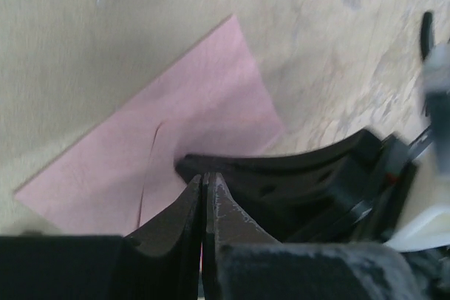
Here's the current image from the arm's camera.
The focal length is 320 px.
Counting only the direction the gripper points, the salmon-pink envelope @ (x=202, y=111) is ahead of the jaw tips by 7.1 centimeters.
